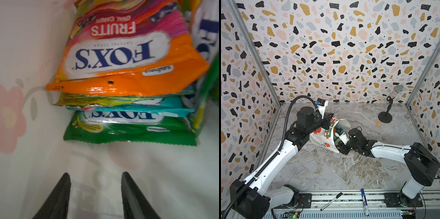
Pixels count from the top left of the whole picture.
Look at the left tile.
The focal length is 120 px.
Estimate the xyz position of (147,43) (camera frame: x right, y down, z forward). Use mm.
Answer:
(34, -57, 118)

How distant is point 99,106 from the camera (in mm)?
144

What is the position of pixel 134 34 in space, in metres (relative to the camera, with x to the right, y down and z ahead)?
(0.023, -0.069, 0.125)

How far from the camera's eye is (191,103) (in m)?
0.135

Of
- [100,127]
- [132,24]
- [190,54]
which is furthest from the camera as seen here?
[100,127]

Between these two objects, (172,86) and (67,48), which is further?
(67,48)

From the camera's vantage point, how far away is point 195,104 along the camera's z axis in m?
0.133

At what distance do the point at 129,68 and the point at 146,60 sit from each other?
0.051ft

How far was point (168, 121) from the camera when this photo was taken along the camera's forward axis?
5.91 inches

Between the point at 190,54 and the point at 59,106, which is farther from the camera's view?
the point at 59,106

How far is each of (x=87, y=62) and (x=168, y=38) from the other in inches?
3.01

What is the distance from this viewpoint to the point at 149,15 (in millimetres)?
125

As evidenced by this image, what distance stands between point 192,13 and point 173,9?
0.017 meters

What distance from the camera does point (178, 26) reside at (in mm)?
114

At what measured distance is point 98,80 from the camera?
0.393ft

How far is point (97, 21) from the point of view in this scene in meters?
0.136

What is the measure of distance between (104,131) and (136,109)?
0.048 m
